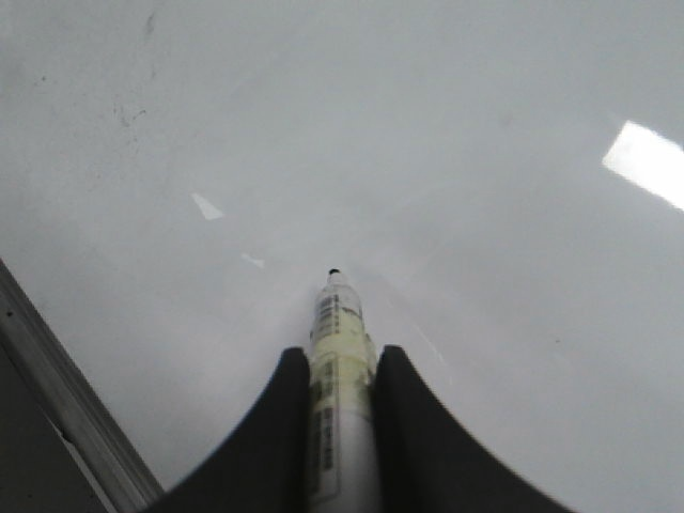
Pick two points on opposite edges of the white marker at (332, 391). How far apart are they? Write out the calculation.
Actual span ≈ 1.1 cm
Opposite edges: (310, 391), (369, 391)
Span in pixels = 369 − 310 = 59 px
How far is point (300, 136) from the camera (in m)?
0.245
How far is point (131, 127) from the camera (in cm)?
27.7
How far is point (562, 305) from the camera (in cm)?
19.6
